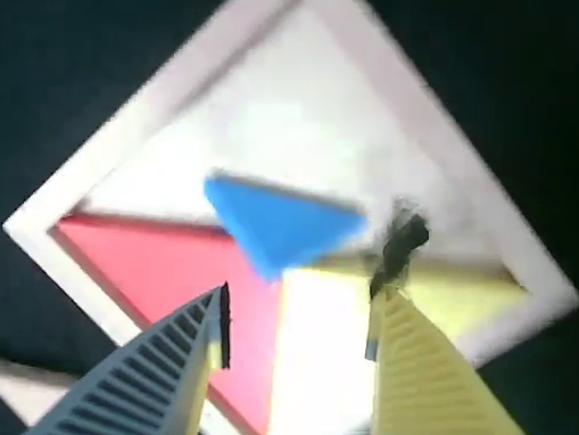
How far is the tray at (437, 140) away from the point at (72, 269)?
Roughly 11.1 cm

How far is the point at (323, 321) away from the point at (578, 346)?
Roughly 7.8 cm

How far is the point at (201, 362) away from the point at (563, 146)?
Roughly 10.9 cm

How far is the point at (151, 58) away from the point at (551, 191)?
Roughly 11.4 cm

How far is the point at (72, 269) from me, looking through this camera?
Roughly 15.2 cm

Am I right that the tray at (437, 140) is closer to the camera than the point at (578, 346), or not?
Yes

